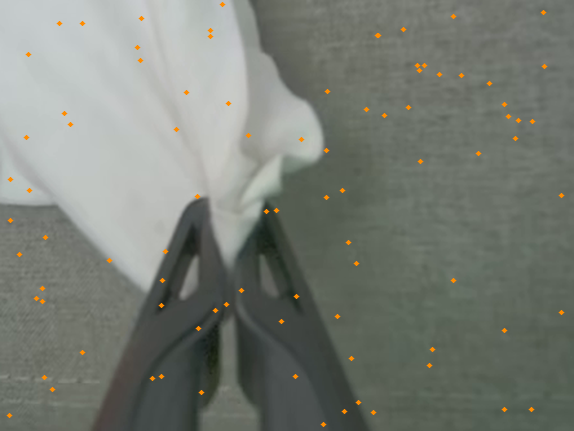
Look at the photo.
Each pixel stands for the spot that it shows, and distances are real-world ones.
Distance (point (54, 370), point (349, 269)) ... 0.07 m
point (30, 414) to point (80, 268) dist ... 0.04 m
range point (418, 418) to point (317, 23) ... 0.08 m
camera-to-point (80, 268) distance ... 0.14 m
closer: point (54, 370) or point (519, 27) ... point (519, 27)
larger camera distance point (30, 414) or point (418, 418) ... point (30, 414)
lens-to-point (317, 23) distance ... 0.13 m
